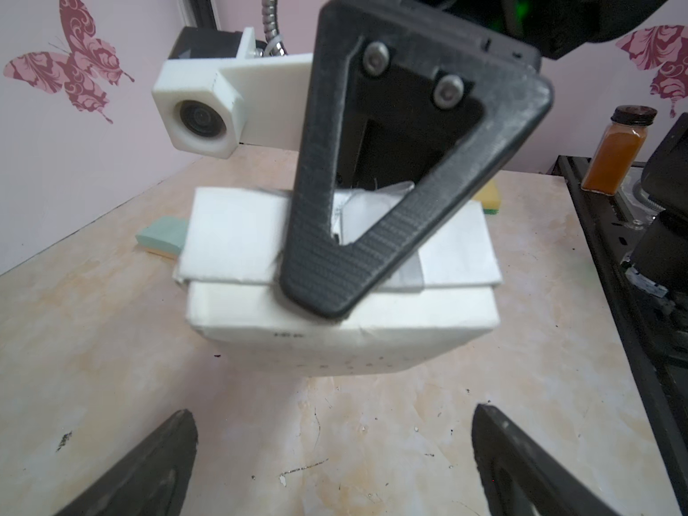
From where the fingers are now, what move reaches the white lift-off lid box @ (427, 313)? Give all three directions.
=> Travel 2.2 centimetres to the right, 4.5 centimetres up and 0.6 centimetres back.
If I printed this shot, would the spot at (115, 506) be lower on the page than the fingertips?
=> Yes.
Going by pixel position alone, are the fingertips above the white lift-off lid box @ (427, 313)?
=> No.
